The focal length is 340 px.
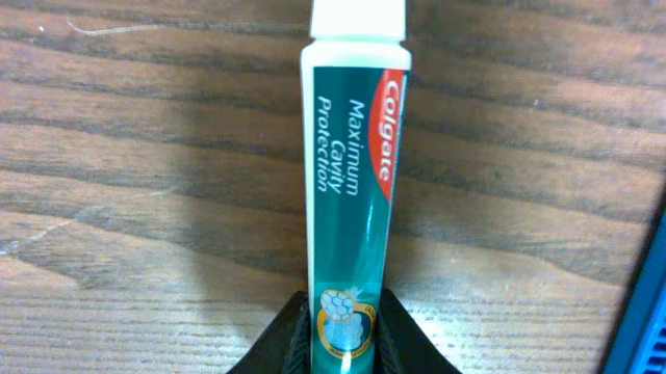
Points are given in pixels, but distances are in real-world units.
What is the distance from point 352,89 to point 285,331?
0.051 m

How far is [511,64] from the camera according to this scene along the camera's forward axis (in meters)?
0.083

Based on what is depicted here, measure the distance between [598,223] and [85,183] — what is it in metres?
0.140

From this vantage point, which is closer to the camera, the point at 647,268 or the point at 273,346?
the point at 273,346

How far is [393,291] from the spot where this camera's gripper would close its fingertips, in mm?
18

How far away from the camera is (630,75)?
84 mm

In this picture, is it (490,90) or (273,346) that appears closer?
(273,346)

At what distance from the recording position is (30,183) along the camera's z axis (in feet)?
0.292

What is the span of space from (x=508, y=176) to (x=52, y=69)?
0.391 ft

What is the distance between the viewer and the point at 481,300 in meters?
0.098

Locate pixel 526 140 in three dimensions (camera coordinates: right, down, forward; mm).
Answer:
(50, -12, 88)

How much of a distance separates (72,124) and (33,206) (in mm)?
26

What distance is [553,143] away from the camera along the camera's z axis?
8.8cm

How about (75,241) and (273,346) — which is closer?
(273,346)

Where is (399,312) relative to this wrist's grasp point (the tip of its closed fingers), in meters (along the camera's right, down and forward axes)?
(0.015, -0.005, -0.018)

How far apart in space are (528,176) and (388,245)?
0.136 feet

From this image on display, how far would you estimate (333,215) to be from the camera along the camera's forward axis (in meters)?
0.071

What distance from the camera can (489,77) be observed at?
84mm

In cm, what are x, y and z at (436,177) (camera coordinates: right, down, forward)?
(2.7, -0.3, 9.0)

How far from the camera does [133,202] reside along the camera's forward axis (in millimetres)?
90

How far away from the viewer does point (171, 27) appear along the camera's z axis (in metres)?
0.081

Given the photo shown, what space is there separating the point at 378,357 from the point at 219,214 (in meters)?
0.056

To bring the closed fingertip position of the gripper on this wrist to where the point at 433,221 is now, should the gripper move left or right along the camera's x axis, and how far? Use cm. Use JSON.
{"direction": "right", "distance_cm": 2.8}

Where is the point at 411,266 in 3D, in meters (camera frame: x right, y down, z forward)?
(0.021, 0.022, 0.095)
